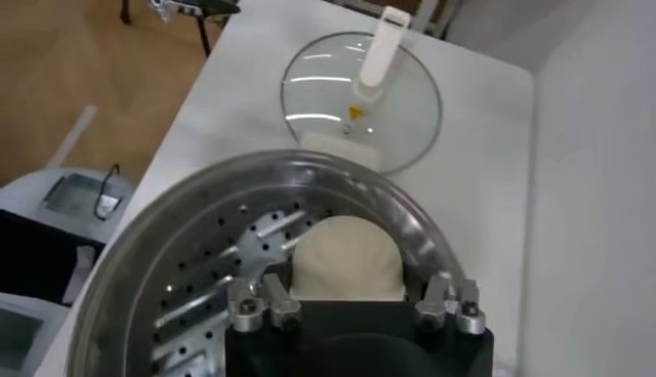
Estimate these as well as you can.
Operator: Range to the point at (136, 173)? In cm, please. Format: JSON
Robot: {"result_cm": 126.0}
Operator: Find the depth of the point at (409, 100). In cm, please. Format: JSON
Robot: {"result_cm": 60.9}
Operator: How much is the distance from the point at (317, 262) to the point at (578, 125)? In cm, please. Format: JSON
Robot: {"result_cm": 43.7}
